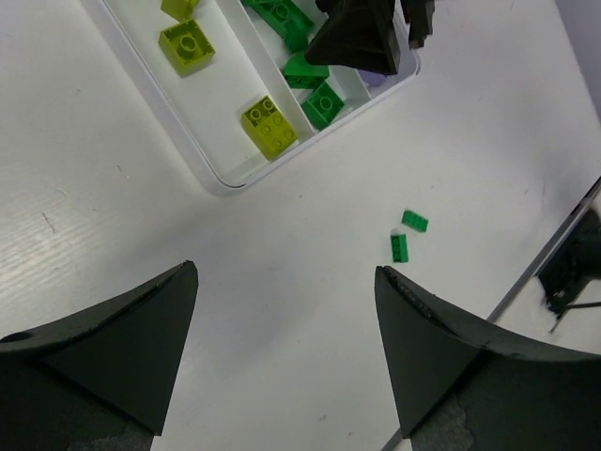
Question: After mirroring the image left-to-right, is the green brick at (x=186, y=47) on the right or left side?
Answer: right

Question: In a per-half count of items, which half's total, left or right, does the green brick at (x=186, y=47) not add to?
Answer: right

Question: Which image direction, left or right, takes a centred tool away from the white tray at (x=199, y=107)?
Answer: right

